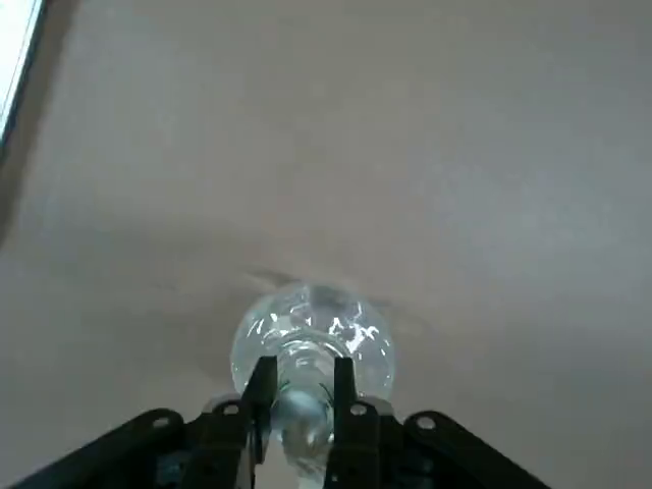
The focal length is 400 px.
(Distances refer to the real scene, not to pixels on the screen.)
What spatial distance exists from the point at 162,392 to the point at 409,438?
18.6cm

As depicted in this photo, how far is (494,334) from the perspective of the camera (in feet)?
0.783

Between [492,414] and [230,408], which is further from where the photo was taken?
[492,414]

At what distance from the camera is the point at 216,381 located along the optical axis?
0.238m

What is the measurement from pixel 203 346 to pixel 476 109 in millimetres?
213

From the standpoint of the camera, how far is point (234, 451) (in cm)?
8.8

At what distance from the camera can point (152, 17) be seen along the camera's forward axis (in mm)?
222

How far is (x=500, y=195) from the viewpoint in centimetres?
23.3

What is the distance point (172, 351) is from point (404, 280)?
145 millimetres

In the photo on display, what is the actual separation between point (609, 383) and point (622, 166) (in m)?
0.132

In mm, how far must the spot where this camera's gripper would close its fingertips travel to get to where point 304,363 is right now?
10

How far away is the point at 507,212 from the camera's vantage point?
0.765 ft

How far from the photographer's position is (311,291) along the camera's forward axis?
0.214m

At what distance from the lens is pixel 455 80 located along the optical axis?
0.227 meters

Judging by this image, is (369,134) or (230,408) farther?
(369,134)

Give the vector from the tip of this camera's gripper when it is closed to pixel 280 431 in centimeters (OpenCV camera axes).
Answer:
(-0.7, 0.7, -3.1)

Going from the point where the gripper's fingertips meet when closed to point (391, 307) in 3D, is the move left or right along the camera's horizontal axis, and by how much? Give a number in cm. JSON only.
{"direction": "right", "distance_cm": 4.6}

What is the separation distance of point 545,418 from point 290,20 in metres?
0.283

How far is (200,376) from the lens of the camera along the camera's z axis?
238 millimetres

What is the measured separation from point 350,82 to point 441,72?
0.053m

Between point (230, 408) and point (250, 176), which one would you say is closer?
point (230, 408)

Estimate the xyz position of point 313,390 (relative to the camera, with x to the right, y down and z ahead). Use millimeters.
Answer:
(-5, 46, 129)

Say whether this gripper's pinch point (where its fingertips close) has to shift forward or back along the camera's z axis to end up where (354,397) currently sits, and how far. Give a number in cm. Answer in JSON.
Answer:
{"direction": "back", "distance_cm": 3.9}

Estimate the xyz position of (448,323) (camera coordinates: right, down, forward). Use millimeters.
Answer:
(73, 44, 237)

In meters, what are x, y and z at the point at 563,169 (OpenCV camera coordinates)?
(0.140, -0.048, 0.232)
